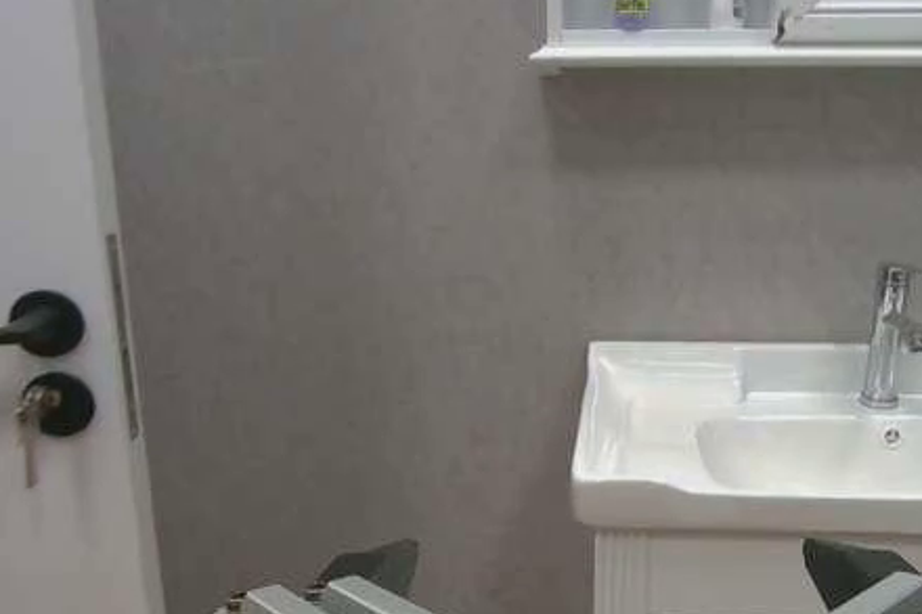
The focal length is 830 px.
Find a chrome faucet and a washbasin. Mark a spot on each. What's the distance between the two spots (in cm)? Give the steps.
Chrome faucet: pixel (893, 327), depth ~ 105.6 cm
Washbasin: pixel (703, 436), depth ~ 103.9 cm
Offset in the image plane ~ 28.5 cm
Depth offset = 105.6 - 103.9 = 1.7 cm
Total distance = sqrt(offset in the image plane**2 + depth offset**2) = sqrt(28.5**2 + 1.7**2) = 28.6 cm
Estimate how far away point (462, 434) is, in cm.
121.6
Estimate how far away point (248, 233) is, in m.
1.161
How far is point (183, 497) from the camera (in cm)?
126.0
